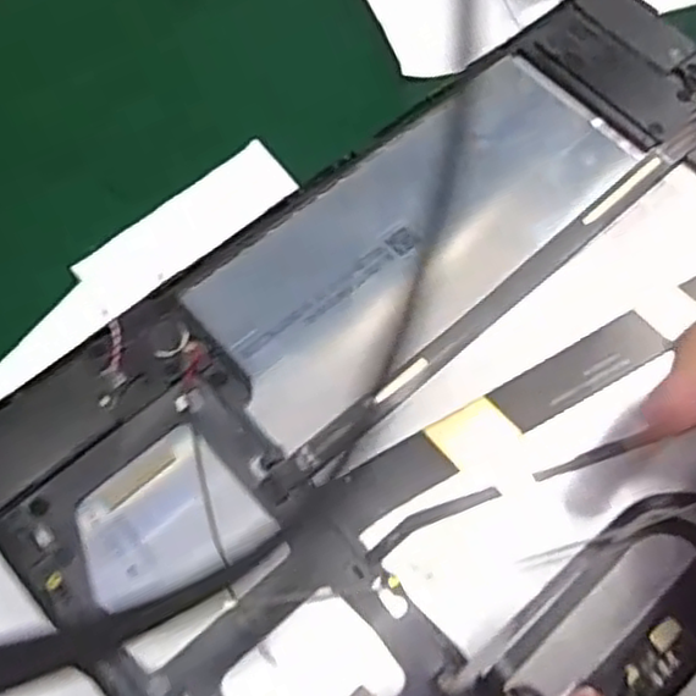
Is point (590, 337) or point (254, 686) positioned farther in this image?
point (590, 337)

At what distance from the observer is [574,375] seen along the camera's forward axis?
0.689 feet

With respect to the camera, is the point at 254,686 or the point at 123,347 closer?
the point at 254,686

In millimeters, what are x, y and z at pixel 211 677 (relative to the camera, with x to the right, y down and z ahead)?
(-29, 71, 179)

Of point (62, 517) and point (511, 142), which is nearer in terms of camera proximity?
point (62, 517)

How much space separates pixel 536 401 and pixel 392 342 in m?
0.04

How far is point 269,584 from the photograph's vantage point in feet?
0.61

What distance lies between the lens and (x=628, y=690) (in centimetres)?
17.9

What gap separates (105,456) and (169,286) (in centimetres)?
4.6

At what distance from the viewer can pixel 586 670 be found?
0.592 ft

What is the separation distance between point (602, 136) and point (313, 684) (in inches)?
6.72

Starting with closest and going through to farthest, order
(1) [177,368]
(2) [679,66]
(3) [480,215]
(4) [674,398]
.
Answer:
(4) [674,398]
(1) [177,368]
(3) [480,215]
(2) [679,66]

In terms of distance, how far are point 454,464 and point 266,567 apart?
0.167ft

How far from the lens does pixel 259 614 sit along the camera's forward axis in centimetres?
18.4

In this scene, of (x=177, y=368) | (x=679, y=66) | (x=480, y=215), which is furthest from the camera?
(x=679, y=66)

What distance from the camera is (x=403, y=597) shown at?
18.6cm

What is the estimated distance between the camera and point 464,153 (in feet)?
0.79

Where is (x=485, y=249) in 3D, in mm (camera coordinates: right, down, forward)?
(37, -26, 224)

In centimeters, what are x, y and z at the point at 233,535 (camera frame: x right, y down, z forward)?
(-2.6, 4.3, 19.1)

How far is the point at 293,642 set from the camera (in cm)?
18.2

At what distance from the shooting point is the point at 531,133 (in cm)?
24.3

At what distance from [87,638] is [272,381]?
2.85 inches
